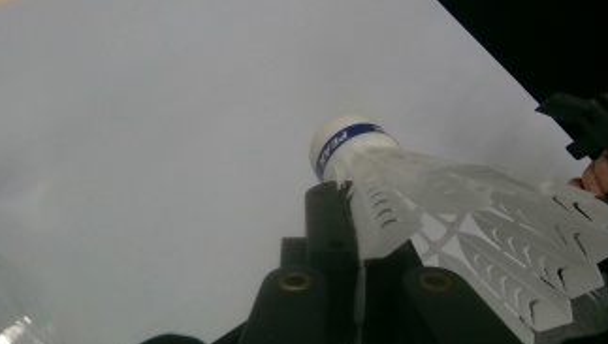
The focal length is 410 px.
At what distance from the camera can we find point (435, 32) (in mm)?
508

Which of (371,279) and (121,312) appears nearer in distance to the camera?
(371,279)

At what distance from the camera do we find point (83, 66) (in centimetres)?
32.9

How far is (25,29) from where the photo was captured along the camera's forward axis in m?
0.323

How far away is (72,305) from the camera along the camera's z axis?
10.22 inches

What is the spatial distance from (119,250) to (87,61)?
16.0cm

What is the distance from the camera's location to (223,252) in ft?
1.014

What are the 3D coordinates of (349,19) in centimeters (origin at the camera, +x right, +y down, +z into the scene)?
(5.0, -16.9, 46.2)

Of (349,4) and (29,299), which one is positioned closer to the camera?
(29,299)

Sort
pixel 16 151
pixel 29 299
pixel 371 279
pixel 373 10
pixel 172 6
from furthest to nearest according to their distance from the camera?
pixel 373 10 → pixel 172 6 → pixel 16 151 → pixel 29 299 → pixel 371 279

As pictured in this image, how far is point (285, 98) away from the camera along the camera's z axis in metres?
0.389

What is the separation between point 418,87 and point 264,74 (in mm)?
179

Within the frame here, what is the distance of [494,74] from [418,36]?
111mm

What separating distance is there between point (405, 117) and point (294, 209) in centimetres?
17.1

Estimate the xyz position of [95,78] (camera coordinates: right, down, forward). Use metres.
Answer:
(-0.167, -0.075, 0.329)

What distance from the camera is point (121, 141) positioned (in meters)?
0.316

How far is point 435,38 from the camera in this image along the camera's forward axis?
19.81 inches

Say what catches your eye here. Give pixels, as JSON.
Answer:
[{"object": "shuttlecock", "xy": [467, 220]}]
